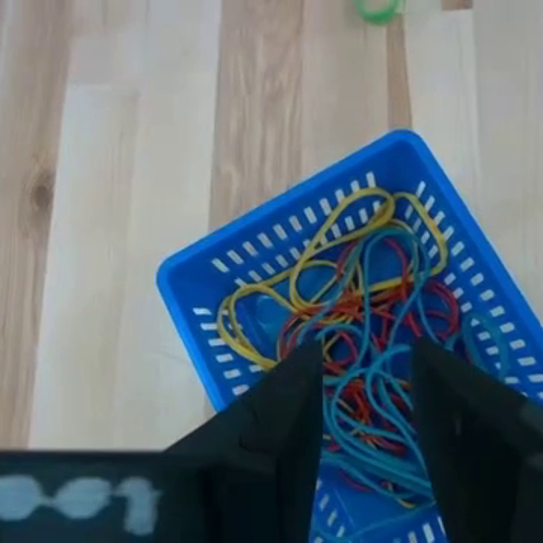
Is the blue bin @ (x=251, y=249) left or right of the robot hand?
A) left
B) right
A
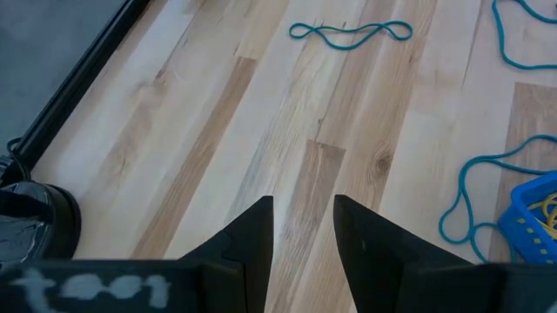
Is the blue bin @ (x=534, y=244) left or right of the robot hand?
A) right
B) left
A
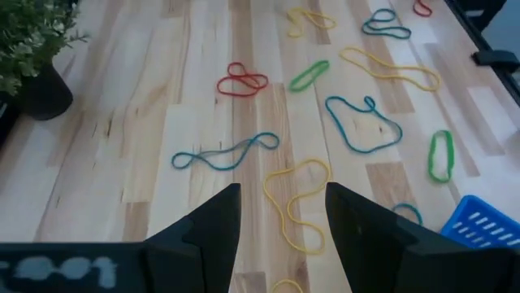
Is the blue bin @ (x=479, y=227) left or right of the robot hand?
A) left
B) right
B
